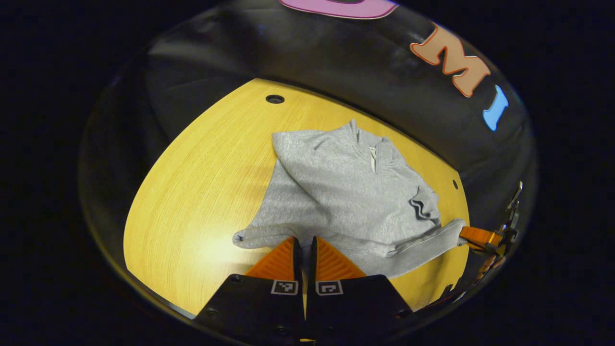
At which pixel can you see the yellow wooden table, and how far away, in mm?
[202,202], 201 mm

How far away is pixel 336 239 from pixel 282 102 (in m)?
0.40

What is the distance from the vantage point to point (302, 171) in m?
0.24

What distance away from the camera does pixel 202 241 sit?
0.554 feet

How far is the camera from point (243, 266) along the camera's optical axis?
166mm

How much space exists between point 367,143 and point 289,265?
0.35 m

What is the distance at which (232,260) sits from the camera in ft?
0.55

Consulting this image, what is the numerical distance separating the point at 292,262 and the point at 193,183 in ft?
0.74

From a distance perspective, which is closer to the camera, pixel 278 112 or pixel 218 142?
pixel 218 142

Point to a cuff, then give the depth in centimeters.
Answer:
(240, 238), 18.3 centimeters

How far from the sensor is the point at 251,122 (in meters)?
0.32

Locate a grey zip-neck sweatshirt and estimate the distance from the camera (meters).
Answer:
(346, 191), 0.247 meters

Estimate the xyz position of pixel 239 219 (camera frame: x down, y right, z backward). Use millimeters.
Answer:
(75, -100, -204)

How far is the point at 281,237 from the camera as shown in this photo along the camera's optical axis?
18.1 cm

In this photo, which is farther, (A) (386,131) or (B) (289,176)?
(A) (386,131)

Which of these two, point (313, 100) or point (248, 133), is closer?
point (248, 133)

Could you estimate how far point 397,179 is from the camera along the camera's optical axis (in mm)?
309

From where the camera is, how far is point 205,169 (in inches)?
9.09

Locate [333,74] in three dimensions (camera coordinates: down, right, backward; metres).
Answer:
(-0.310, 0.071, -0.327)

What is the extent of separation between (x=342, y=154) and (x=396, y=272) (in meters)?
0.27
